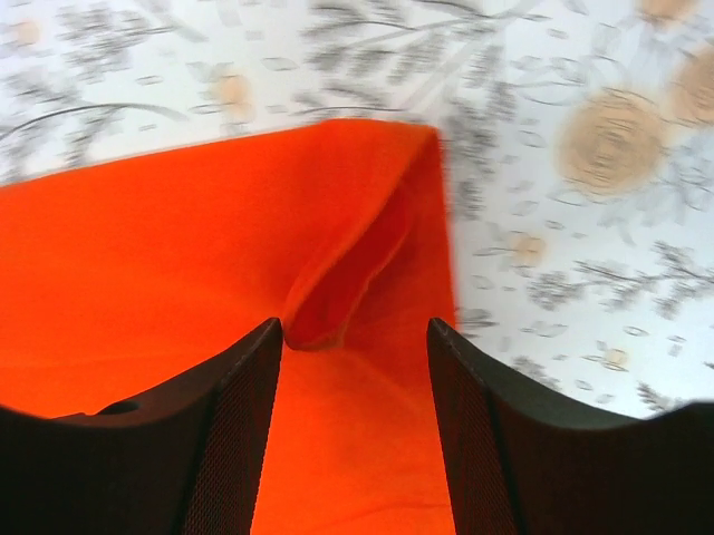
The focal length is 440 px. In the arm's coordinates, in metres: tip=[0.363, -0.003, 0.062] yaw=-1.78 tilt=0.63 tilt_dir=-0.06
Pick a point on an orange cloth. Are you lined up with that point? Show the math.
Orange cloth: at (142, 262)
Going straight down, the gripper lands at: (366, 291)
Error right in the image ≈ -0.105 m
Error up in the image ≈ 0.009 m
Image right, in the arm's axes = (cos(yaw), sin(yaw)) = (cos(-1.78), sin(-1.78)) = (-0.208, -0.978)
Image up, in the arm's axes = (-sin(yaw), cos(yaw)) = (0.978, -0.208)
Move = error right × image right + error up × image up = -0.105 × (-0.208, -0.978) + 0.009 × (0.978, -0.208) = (0.031, 0.101) m
Goal = tip + move = (0.363, -0.003) + (0.031, 0.101) = (0.394, 0.098) m
Distance to move = √(0.031² + 0.101²) = 0.106 m
Lined up (within 0.02 m)? 0.106 ≥ 0.02, so no
